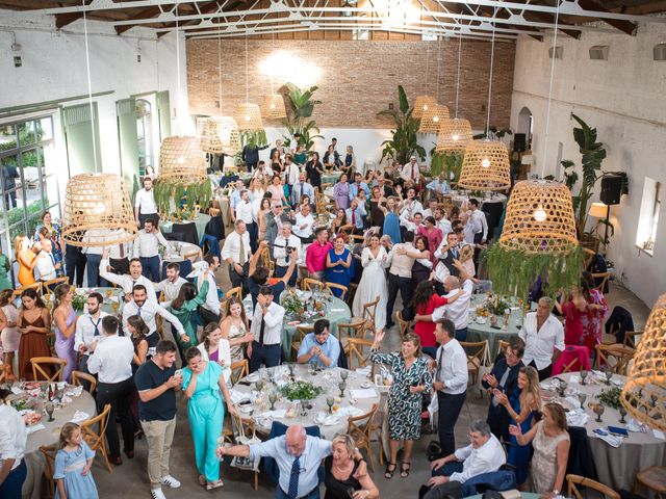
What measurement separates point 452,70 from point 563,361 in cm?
1485

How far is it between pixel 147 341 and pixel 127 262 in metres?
2.70

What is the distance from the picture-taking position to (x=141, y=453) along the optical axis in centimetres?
666

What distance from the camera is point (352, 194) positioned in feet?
44.8

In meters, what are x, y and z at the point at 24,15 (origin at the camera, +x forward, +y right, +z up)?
(10.00, -4.41, 3.35)

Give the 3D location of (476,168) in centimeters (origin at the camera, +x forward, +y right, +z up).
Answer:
(750, 153, 86)

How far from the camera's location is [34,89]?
1045 cm

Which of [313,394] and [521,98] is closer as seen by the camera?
[313,394]

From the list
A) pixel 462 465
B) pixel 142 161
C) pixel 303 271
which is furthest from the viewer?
pixel 142 161

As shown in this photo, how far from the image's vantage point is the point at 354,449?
15.4 feet

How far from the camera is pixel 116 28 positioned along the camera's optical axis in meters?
14.5

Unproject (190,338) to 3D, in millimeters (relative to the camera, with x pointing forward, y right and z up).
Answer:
(7660, -1554, -973)

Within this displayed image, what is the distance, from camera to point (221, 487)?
6133 mm

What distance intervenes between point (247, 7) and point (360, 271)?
11017mm

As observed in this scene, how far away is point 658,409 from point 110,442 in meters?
4.96

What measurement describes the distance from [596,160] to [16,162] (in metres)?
9.42

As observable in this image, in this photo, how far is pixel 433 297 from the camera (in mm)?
7598

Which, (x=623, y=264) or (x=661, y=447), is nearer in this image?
(x=661, y=447)

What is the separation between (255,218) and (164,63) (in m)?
8.50

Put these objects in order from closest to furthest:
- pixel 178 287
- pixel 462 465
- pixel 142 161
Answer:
pixel 462 465
pixel 178 287
pixel 142 161

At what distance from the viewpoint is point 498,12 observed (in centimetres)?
1661

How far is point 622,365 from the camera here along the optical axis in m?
7.36

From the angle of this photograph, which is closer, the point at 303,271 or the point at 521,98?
the point at 303,271
